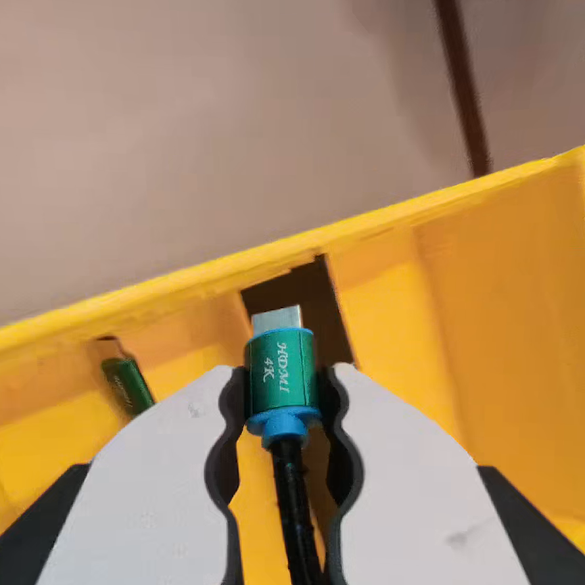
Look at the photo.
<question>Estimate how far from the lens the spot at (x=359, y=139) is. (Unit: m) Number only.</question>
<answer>0.326</answer>
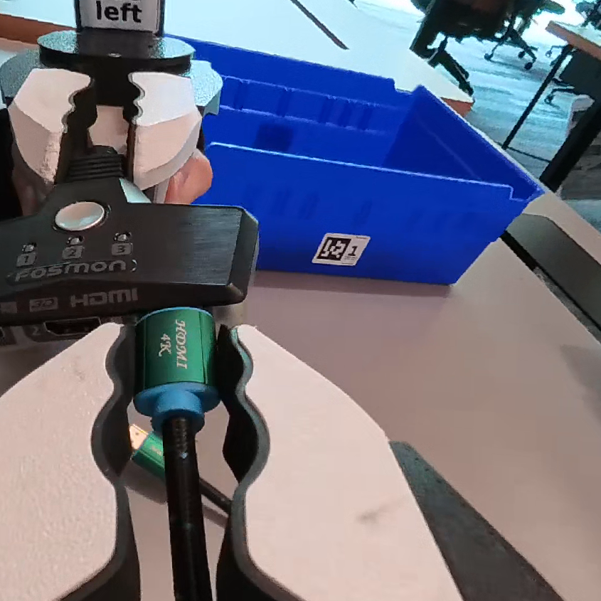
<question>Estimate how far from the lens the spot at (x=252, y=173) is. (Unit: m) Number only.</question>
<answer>0.403</answer>
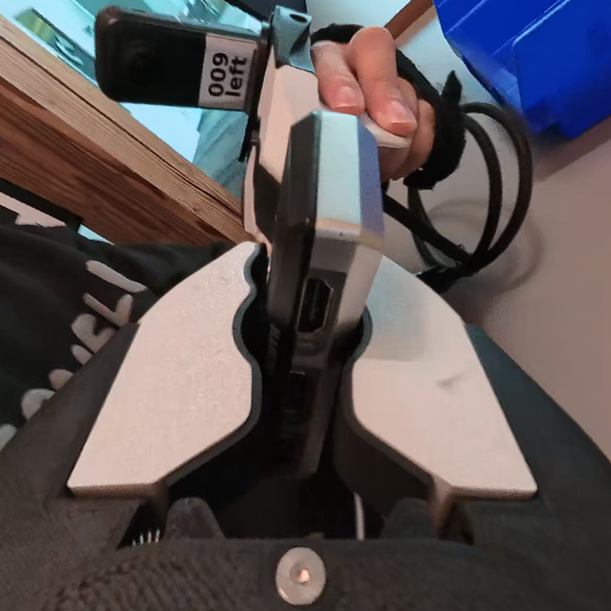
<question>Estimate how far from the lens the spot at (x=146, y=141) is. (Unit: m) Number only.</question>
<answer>0.831</answer>
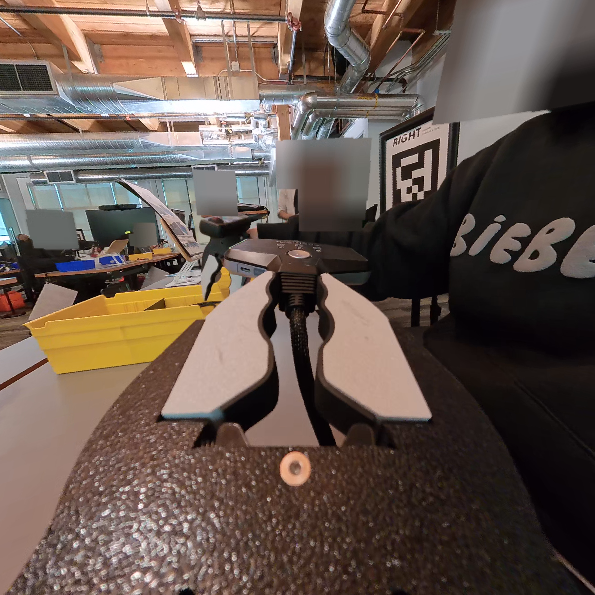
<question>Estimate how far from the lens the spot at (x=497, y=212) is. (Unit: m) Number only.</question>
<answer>0.296</answer>
